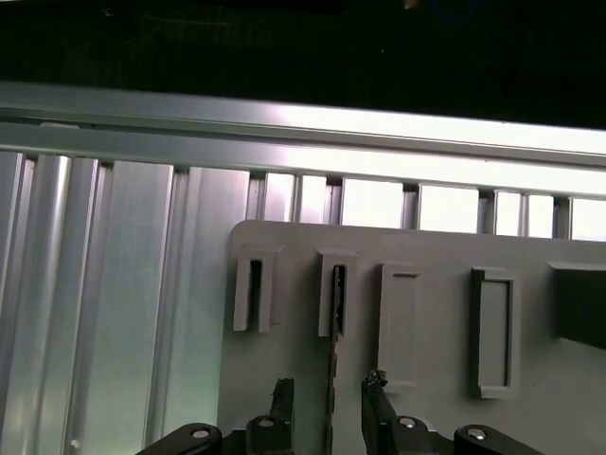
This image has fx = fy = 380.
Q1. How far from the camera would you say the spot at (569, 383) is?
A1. Somewhere near 18.1 cm.

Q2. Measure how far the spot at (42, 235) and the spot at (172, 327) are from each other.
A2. Just about 8.2 cm.

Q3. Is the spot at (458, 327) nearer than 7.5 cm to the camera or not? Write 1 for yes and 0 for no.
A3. 0

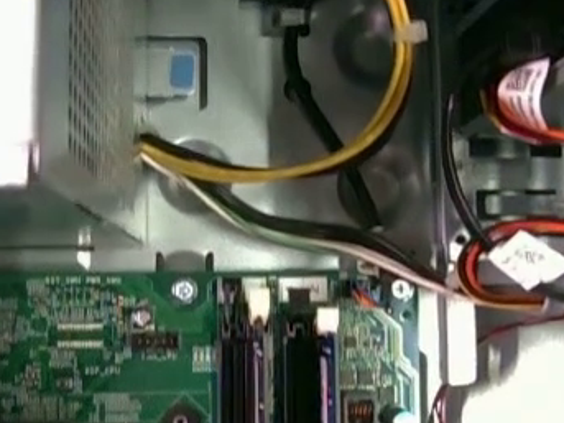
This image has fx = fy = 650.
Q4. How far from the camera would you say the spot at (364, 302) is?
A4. Somewhere near 21.0 cm.

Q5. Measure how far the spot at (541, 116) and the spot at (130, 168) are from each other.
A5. Just about 11.1 cm.

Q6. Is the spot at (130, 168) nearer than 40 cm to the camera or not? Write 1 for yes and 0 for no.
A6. 1

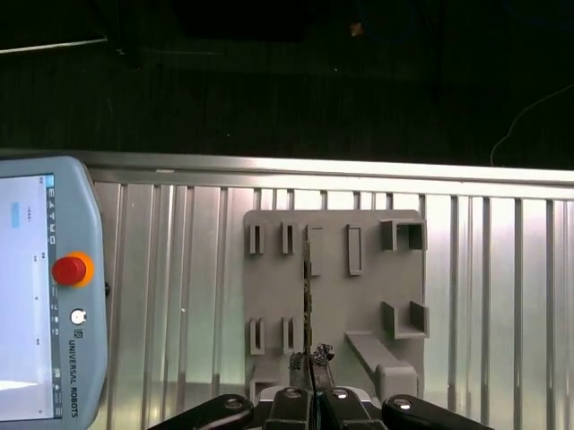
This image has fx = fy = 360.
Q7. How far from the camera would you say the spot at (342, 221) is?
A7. Somewhere near 41.5 cm.

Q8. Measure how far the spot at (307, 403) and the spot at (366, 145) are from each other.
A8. Just about 119.0 cm.

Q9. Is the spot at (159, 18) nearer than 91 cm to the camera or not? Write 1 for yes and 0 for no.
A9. 0

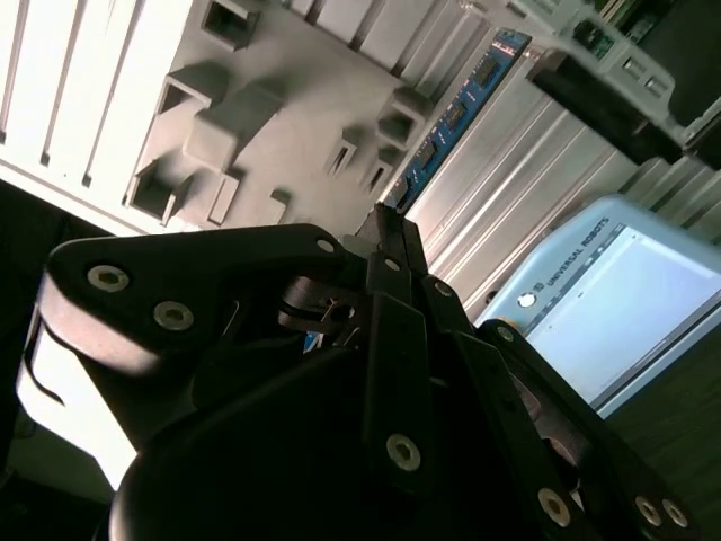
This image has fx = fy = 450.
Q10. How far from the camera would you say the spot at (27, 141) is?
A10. Somewhere near 41.0 cm.

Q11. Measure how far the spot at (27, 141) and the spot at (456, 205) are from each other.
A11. Just about 40.6 cm.

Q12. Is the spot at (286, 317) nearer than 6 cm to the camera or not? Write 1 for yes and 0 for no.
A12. 0

